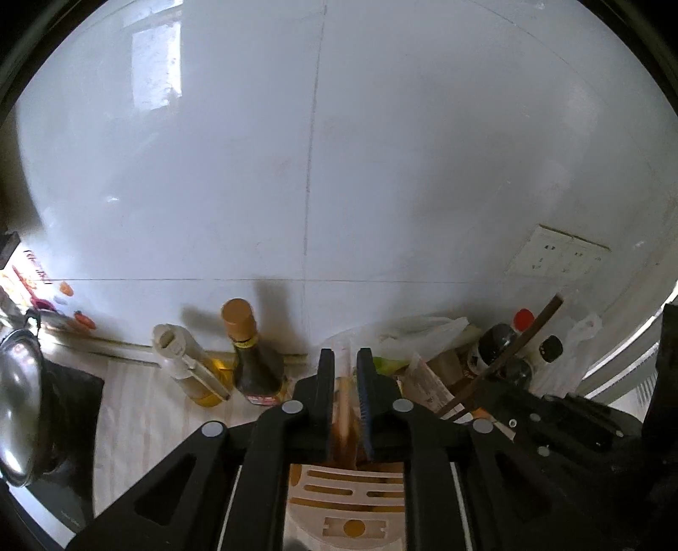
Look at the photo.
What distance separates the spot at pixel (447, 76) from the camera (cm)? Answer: 12.7 cm
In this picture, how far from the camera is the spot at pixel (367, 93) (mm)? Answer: 141 mm
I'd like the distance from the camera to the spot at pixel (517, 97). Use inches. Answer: 5.1 in
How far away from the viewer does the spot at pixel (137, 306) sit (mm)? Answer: 294 mm
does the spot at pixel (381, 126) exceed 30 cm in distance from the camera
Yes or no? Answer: No
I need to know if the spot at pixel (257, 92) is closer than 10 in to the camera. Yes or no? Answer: Yes
